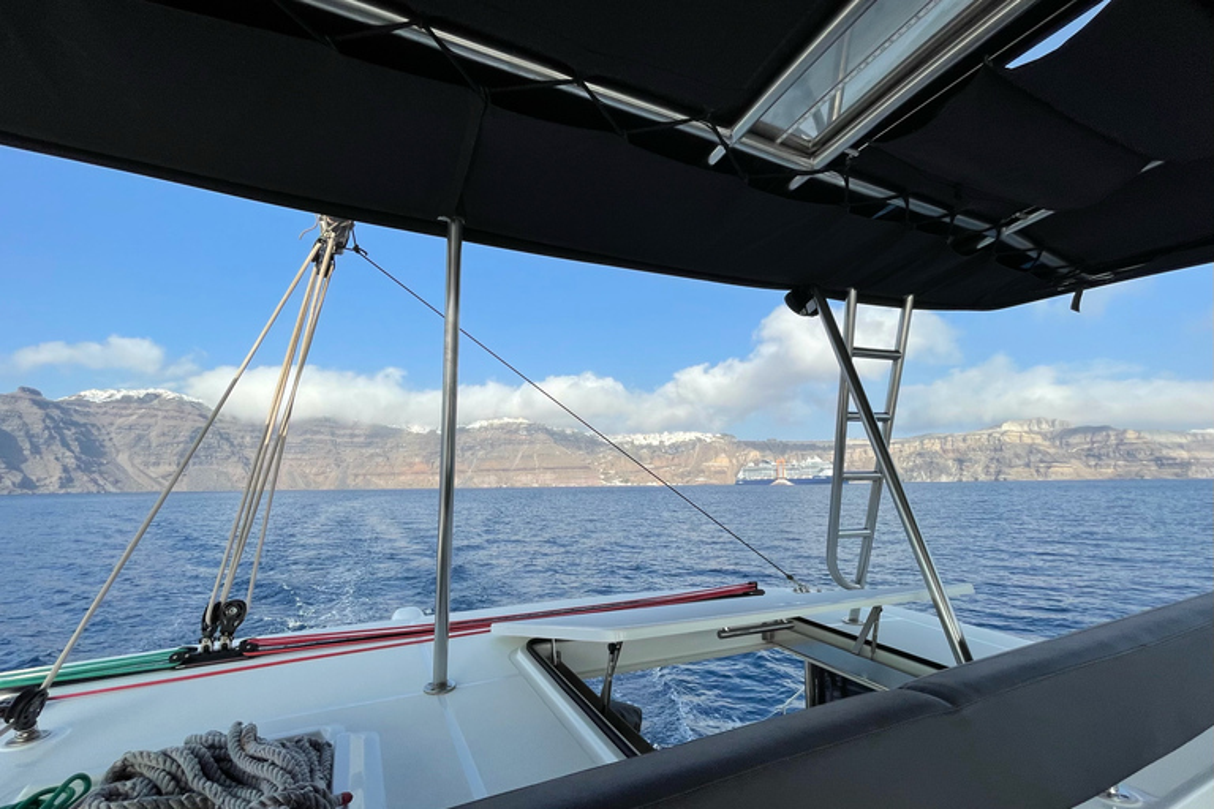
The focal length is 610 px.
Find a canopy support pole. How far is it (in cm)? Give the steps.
Pixel: (449, 463)
Opposite edges: (440, 691), (454, 222)
Apparent span = sqrt((454 - 440)^2 + (691 - 222)^2) = 469 px
Actual span ≈ 136.8 cm
Distance from the camera = focal length * actual span / apparent span = 610 * 136.8 / 469 = 177.9 cm
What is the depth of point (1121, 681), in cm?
108.3
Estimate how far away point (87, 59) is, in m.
1.162
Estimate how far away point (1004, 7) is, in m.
1.202
